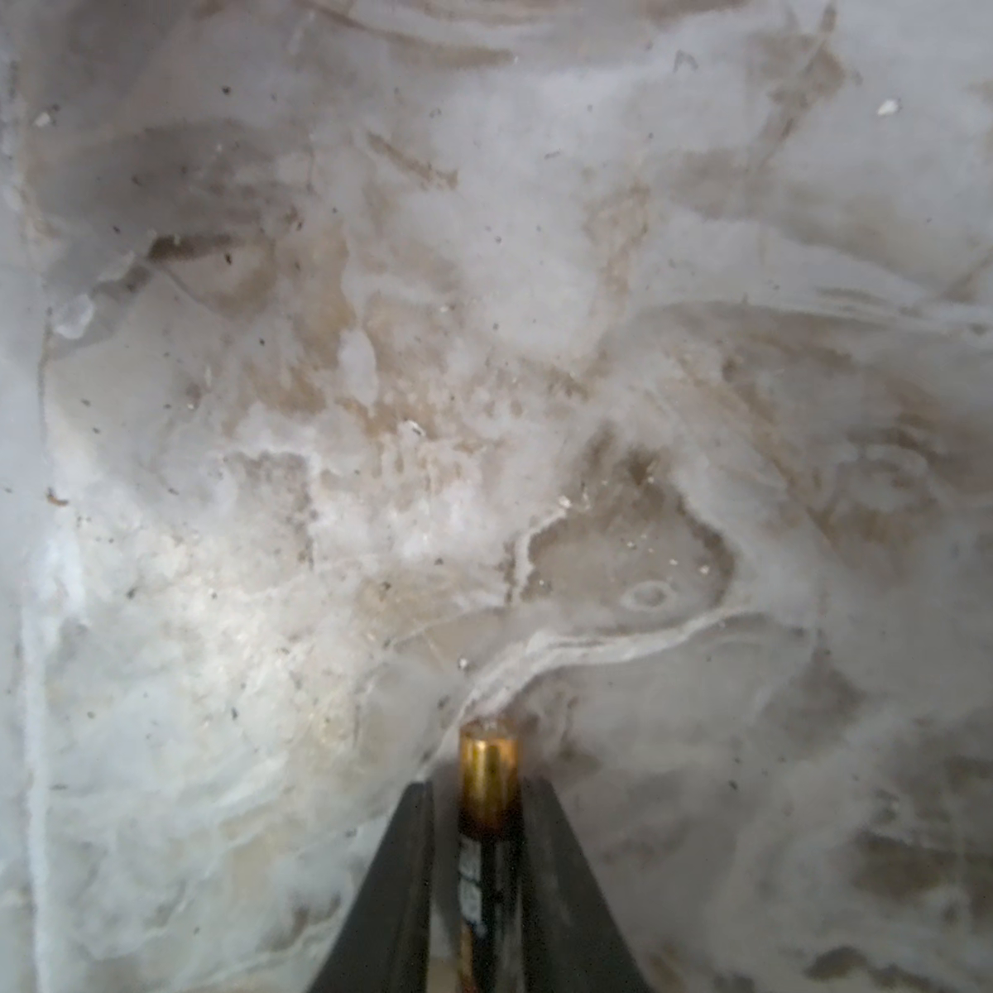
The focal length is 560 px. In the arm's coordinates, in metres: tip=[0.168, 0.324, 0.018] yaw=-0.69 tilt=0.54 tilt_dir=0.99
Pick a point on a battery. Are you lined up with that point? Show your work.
Battery: pixel (486, 742)
Going straight down, the gripper lands at: (470, 809)
Offset right in the image ≈ 0.002 m
Offset up in the image ≈ 0.011 m
Image right, in the arm's axes = (cos(yaw), sin(yaw)) = (cos(-0.69), sin(-0.69)) = (0.771, -0.637)
Image up, in the arm's axes = (-sin(yaw), cos(yaw)) = (0.637, 0.771)
Move = offset right · image right + offset up · image up = 0.002 · (0.771, -0.637) + 0.011 · (0.637, 0.771) = (0.009, 0.007) m
New position = tip + move = (0.168, 0.324) + (0.009, 0.007) = (0.177, 0.331) m
Distance to move = √(0.009² + 0.007²) = 0.011 m
Lined up (within 0.02 m)? 0.011 < 0.02, so yes
